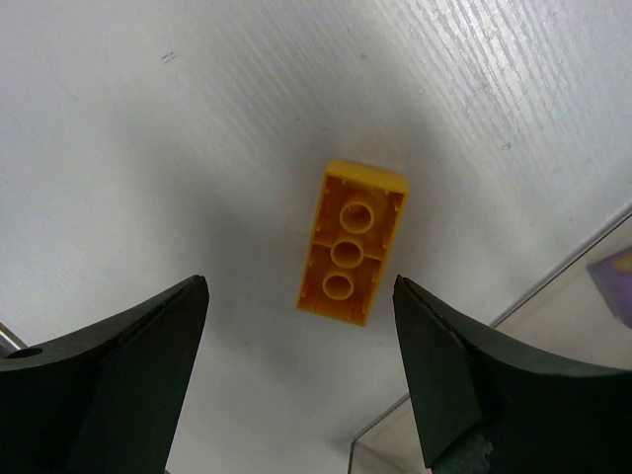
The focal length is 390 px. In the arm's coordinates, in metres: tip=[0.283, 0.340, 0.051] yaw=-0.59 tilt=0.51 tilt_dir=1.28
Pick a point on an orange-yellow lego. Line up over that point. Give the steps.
Orange-yellow lego: at (351, 242)
Spot straight below the gripper: (305, 271)
Error right in the image ≈ 0.018 m
Error up in the image ≈ 0.014 m
Image right, in the arm's axes = (cos(yaw), sin(yaw)) = (cos(-0.59), sin(-0.59)) = (0.831, -0.556)
Image up, in the arm's axes = (-sin(yaw), cos(yaw)) = (0.556, 0.831)
Move = error right * image right + error up * image up = 0.018 * (0.831, -0.556) + 0.014 * (0.556, 0.831) = (0.023, 0.002) m
Goal = tip + move = (0.283, 0.340) + (0.023, 0.002) = (0.306, 0.342) m
Distance to move = sqrt(0.023^2 + 0.002^2) = 0.023 m
Lined up before moving (within 0.02 m)? 0.023 >= 0.02, so no
